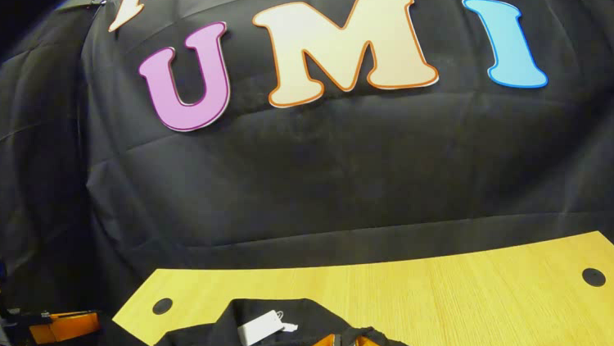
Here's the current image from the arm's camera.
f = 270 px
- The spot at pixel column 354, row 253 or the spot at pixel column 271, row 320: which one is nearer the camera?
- the spot at pixel column 271, row 320
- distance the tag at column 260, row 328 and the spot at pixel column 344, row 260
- 39.3 cm
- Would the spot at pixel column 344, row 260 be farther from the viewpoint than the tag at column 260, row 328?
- yes
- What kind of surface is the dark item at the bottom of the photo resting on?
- a light wooden tabletop
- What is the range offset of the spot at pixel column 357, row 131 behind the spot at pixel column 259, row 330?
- 24.2 cm
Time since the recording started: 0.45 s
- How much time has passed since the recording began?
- 0.45 s
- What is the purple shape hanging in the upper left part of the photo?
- a letter U
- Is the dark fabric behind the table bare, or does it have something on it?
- It has colourful letters on it.
